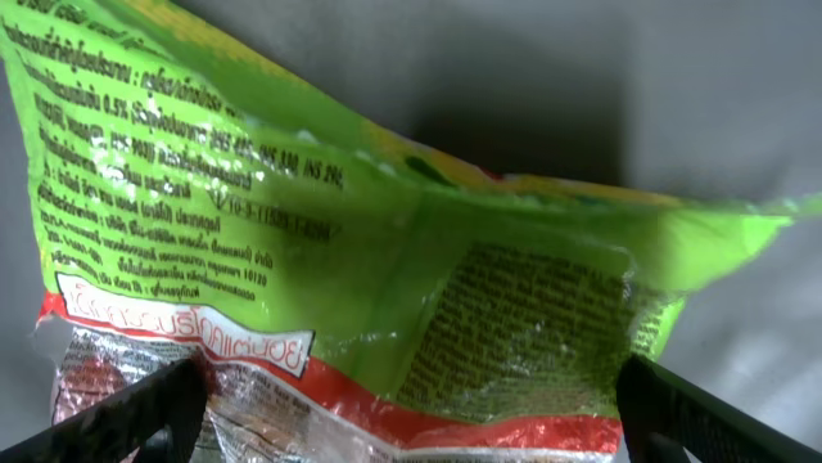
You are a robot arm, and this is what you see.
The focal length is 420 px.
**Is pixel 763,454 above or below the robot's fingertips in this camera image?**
Below.

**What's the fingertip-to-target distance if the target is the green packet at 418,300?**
2.2 cm.

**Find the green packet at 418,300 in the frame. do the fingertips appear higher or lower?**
Lower.

